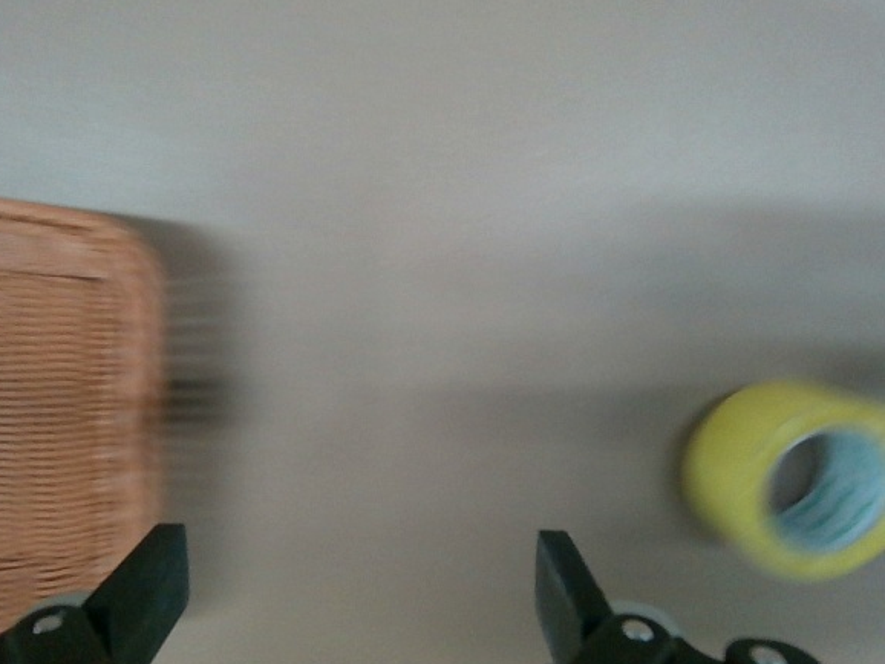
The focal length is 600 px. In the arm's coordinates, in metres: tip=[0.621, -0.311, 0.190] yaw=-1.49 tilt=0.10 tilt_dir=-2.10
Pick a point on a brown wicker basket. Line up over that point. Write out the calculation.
Brown wicker basket: pixel (32, 300)
Spot straight below the gripper: (356, 396)
Error right in the picture ~ -0.177 m
Error up in the picture ~ 0.062 m
Picture right, in the arm's axes = (cos(yaw), sin(yaw)) = (cos(-1.49), sin(-1.49)) = (0.081, -0.997)
Picture up, in the arm's axes = (-sin(yaw), cos(yaw)) = (0.997, 0.081)
Move = error right * picture right + error up * picture up = -0.177 * (0.081, -0.997) + 0.062 * (0.997, 0.081) = (0.047, 0.181) m
Goal = tip + move = (0.621, -0.311) + (0.047, 0.181) = (0.668, -0.130) m
Distance to move = sqrt(0.047**2 + 0.181**2) = 0.187 m
Lined up before the move (within 0.02 m)? 0.187 >= 0.02, so no
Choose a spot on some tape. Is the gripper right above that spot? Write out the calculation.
Tape: pixel (829, 533)
Spot straight below the gripper: (356, 396)
Error right in the picture ~ 0.276 m
Error up in the picture ~ -0.086 m
Picture right, in the arm's axes = (cos(yaw), sin(yaw)) = (cos(-1.49), sin(-1.49)) = (0.081, -0.997)
Picture up, in the arm's axes = (-sin(yaw), cos(yaw)) = (0.997, 0.081)
Move = error right * picture right + error up * picture up = 0.276 * (0.081, -0.997) + (-0.086) * (0.997, 0.081) = (-0.063, -0.282) m
Goal = tip + move = (0.621, -0.311) + (-0.063, -0.282) = (0.558, -0.593) m
Distance to move = sqrt((-0.063)**2 + (-0.282)**2) = 0.289 m
Lined up (within 0.02 m)? 0.289 >= 0.02, so no
